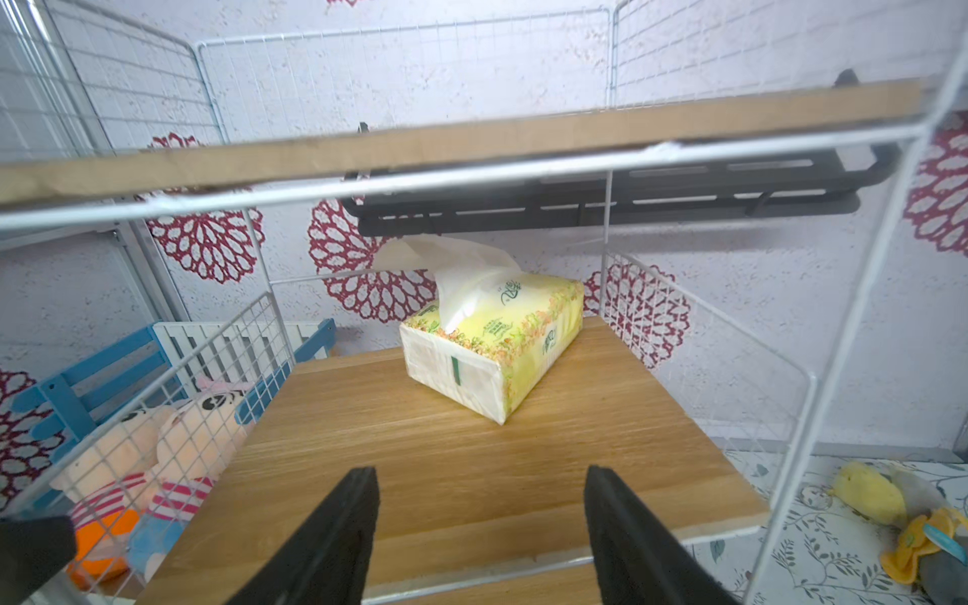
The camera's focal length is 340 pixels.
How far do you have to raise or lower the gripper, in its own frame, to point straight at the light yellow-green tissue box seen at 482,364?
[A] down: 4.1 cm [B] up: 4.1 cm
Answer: [A]
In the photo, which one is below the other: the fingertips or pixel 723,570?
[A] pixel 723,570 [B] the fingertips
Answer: [A]
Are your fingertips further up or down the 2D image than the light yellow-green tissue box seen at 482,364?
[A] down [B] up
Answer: [A]
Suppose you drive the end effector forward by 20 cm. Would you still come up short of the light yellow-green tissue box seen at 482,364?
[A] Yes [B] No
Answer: [B]
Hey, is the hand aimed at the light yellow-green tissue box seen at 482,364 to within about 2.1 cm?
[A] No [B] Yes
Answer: [A]
